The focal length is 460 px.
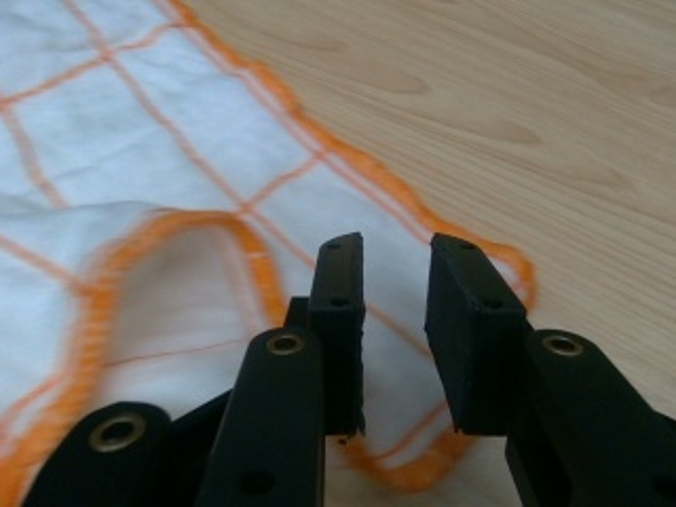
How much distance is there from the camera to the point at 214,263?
5.55 inches

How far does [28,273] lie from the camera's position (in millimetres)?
128

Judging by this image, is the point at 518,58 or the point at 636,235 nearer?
the point at 636,235

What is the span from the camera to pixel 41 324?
4.27 inches

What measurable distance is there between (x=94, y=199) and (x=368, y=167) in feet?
0.304

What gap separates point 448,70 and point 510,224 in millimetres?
79

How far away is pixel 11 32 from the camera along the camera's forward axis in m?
0.194

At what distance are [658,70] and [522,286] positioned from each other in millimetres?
137

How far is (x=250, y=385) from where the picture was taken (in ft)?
0.206

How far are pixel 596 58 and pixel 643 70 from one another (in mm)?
21

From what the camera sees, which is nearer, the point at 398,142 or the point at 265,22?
the point at 398,142

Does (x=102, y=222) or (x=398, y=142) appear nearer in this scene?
(x=102, y=222)

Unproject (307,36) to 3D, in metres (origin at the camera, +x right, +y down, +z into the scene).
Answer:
(-0.013, -0.095, 0.201)

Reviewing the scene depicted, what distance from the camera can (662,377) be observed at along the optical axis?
0.132m

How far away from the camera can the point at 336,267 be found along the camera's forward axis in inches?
3.51

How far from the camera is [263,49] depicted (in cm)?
19.6

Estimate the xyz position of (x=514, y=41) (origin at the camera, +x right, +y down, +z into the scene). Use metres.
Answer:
(0.081, -0.097, 0.206)

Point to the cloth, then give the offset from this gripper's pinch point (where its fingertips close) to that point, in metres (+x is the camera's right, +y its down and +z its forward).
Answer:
(62, 159), offset (-0.107, -0.039, 0.047)
